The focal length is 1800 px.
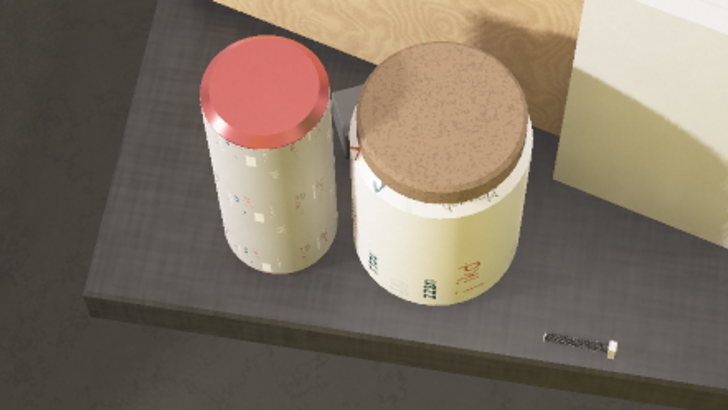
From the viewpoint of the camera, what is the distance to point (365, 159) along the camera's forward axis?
74.3cm

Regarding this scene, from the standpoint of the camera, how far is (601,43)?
738mm

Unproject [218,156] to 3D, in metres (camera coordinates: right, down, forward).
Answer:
(-0.060, -0.020, 0.748)

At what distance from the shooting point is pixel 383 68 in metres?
0.750

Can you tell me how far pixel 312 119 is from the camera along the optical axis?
725 millimetres

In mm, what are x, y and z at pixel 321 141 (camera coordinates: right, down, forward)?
(-18, -26, 743)

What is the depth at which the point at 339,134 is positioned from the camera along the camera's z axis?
868 mm

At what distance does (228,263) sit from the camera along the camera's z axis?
842 millimetres

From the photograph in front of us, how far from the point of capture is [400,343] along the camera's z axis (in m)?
0.826

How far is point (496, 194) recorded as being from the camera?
2.441ft
